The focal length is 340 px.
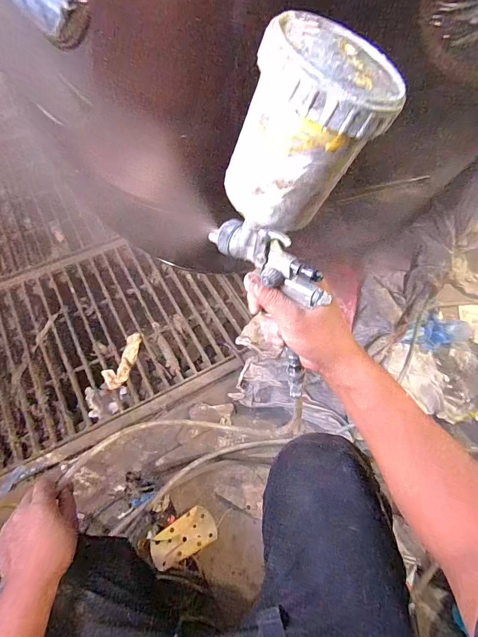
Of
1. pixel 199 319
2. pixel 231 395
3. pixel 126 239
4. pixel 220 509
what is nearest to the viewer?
pixel 220 509

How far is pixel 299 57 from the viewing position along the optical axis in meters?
0.191

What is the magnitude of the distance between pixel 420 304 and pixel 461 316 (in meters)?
0.270

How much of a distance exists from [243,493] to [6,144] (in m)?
1.507

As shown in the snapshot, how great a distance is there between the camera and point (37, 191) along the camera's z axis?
121.0 cm

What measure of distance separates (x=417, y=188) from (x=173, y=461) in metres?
0.845

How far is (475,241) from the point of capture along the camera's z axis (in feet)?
2.820

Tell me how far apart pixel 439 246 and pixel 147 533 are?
96.7 cm

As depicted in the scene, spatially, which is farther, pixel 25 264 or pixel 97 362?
pixel 25 264

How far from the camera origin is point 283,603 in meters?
0.394

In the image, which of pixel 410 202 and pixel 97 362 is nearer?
pixel 410 202

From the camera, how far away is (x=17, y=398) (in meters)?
0.877

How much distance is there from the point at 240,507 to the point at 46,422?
533mm

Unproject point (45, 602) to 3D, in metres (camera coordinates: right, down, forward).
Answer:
(-0.245, 0.359, 0.424)

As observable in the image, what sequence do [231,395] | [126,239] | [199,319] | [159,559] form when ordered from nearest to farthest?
1. [159,559]
2. [231,395]
3. [199,319]
4. [126,239]

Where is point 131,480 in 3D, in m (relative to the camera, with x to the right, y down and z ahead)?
(-0.263, 0.396, 0.821)

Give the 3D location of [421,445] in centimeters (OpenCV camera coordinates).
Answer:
(18.8, 13.1, 34.6)

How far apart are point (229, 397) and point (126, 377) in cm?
27.8

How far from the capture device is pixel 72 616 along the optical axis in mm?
437

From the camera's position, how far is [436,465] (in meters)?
0.342

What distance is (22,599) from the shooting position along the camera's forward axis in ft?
1.330

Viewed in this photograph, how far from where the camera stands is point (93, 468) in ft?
2.645

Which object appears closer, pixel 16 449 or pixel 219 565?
pixel 219 565
